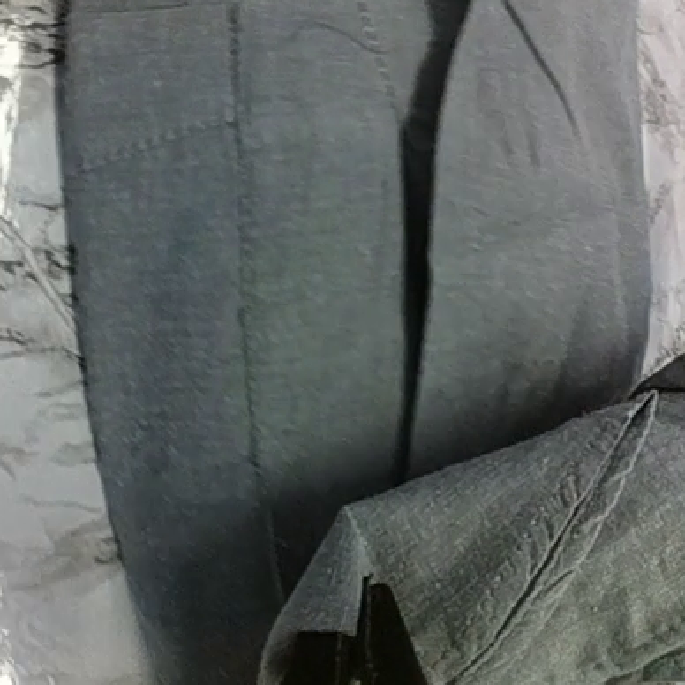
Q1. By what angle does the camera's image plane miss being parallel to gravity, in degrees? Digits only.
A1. 47

